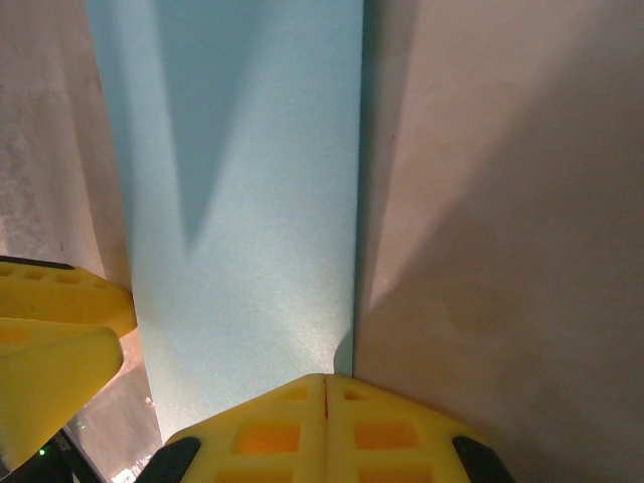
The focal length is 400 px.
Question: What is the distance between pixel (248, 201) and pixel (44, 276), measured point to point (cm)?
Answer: 11

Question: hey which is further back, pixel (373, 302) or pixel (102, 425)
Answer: pixel (102, 425)

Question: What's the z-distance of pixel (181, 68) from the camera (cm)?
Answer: 9

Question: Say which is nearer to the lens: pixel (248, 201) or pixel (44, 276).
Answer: pixel (248, 201)

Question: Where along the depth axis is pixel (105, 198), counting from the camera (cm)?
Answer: 15

